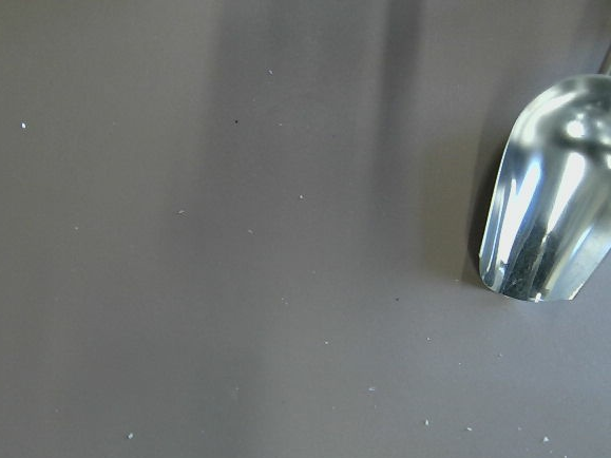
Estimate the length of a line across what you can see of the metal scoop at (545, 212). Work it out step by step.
Actual size ~ 13.2 cm
Edges: (545, 91), (545, 300)
Size in pixels = 300 - 91 = 209 px
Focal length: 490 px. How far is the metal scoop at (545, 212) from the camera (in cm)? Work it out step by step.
Depth = focal length * actual size / size in pixels = 490 * 13.2 / 209 = 30.9 cm
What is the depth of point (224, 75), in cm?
34.2
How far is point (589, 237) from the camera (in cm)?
29.1
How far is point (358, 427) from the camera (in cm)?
32.4
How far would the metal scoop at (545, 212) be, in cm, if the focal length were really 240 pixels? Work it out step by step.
Depth = focal length * actual size / size in pixels = 240 * 13.2 / 209 = 15.2 cm
